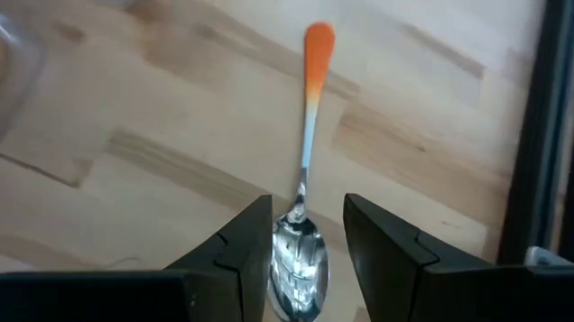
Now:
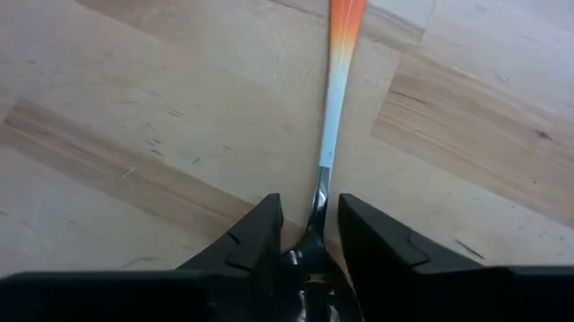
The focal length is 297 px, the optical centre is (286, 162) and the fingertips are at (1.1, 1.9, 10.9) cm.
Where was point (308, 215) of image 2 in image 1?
[294, 195]
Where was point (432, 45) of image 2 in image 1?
[365, 97]
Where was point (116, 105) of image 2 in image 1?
[179, 131]
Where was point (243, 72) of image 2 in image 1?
[254, 111]
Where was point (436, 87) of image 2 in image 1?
[366, 121]
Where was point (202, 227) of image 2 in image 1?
[230, 202]
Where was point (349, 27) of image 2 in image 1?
[317, 85]
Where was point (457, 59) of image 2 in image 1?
[378, 105]
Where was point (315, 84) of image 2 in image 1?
[297, 119]
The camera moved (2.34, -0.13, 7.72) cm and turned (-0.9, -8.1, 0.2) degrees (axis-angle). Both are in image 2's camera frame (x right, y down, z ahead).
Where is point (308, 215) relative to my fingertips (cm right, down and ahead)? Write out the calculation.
Match in image 1: (294, 195)
Lens distortion: small
Without the rotation = (294, 195) rotated by (0.9, 8.1, -0.2) degrees = (337, 191)
Parallax in x = 337 - 308 = 29 px
Pixels from centre = 337 - 286 = 51 px
Depth = (focal length × move right - pixels from centre × move ahead) / parallax = (297 × 2.34 - 51 × 7.72) / 29 = (694.98 - 393.72) / 29 = 301.26 / 29 = 10.4 cm
Right of the camera = (x - centre x) × depth / focal length = (308 - 286) × 10.4 / 297 = 0.8 cm
Down from the camera = (y - centre y) × depth / focal length = (215 - 162) × 10.4 / 297 = 1.9 cm
From the fingertips = (right, down, depth) - fingertips = (0.8, 1.9, 10.4) - (1.1, 1.9, 10.9) = (-0.3, 0.0, -0.5) cm
Would closing now pinch that exact spot? yes
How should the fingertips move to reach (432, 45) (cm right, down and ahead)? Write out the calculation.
Match in image 1: (365, 97)
Lens distortion: small
Without the rotation = (365, 97) rotated by (0.9, 8.1, -0.2) degrees = (412, 88)
Parallax in y = 88 - 45 = 43 px
Pixels from centre = 88 - 162 = -74 px
Depth = (focal length × move down - pixels from centre × move ahead) / parallax = (297 × (-0.13) - (-74) × 7.72) / 43 = (-38.61 - (-571.28)) / 43 = 532.67 / 43 = 12.4 cm
Right of the camera = (x - centre x) × depth / focal length = (432 - 286) × 12.4 / 297 = 6.1 cm
Down from the camera = (y - centre y) × depth / focal length = (45 - 162) × 12.4 / 297 = -4.9 cm
From the fingertips = (right, down, depth) - fingertips = (6.1, -4.9, 12.4) - (1.1, 1.9, 10.9) = (5.0, -6.8, 1.5) cm
Would closing now pinch that exact spot? no
